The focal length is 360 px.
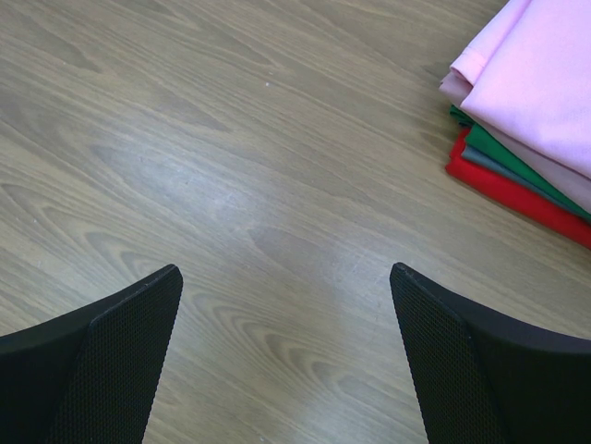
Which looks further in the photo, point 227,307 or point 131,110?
point 131,110

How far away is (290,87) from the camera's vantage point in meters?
0.319

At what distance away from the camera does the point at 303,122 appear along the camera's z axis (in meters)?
0.314

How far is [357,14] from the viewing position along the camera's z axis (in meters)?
0.330

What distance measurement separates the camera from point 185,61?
326mm

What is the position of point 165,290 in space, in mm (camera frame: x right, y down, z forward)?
(-48, 24, 131)

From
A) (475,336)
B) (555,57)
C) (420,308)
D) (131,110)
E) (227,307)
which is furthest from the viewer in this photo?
(131,110)

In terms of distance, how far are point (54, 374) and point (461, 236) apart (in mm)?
288

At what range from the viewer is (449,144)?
1.007ft

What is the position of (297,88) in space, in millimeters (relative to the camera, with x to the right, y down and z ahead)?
(0, -119, 319)

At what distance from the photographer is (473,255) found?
29.1 centimetres

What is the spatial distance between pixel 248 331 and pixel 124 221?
5.47 inches

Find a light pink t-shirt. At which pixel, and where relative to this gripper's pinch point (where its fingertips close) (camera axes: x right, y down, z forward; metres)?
(545,83), offset (0.160, -0.107, 0.073)

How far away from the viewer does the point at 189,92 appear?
12.64 inches

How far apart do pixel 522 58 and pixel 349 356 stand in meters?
0.237

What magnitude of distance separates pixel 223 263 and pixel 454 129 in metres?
0.226

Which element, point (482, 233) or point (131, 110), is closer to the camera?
point (482, 233)

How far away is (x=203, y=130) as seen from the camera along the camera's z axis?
0.315 metres
